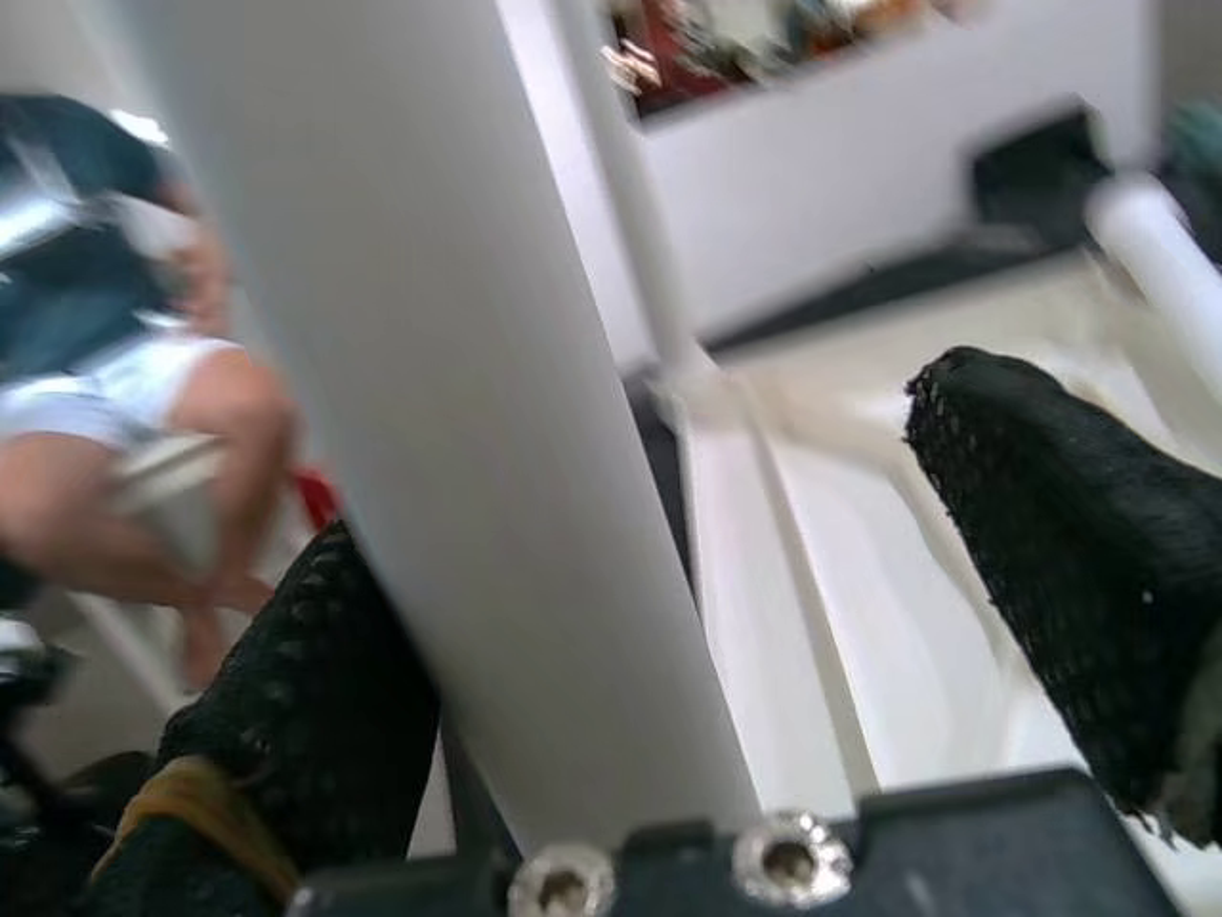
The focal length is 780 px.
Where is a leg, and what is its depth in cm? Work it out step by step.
Pixel: (438, 423)
Edge pixels: (328, 456), (602, 326)
Span in the image = √((602 − 328)² + (456 − 326)²) = 303 px
Real span ≈ 2.7 cm
Distance from the camera = focal length × real span ÷ span in the image = 780 × 2.7 ÷ 303 = 7.0 cm
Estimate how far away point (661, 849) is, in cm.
5.5
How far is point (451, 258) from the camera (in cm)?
6.5
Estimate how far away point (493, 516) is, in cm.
6.7
